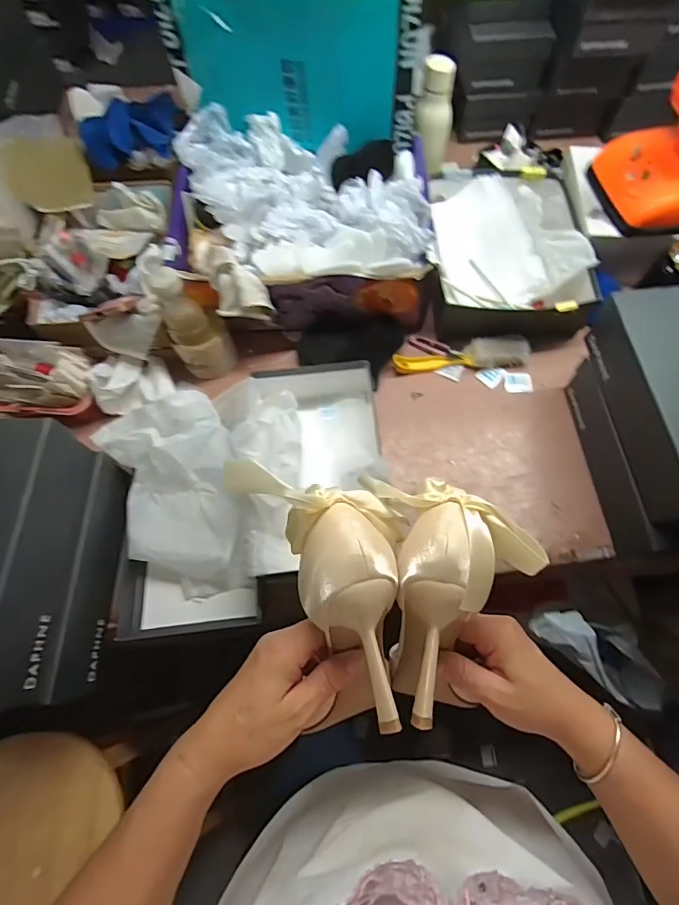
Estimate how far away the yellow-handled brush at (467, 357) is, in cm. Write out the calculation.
Opposite edges: (392, 358), (530, 350)
Real size across the view ≈ 23.4 cm
Size in the image = sqrt((530 - 392)^2 + (358 - 350)^2) = 138 px
Focal length ≈ 450 px
Depth = focal length * real size / size in the image = 450 * 23.4 / 138 = 76.3 cm
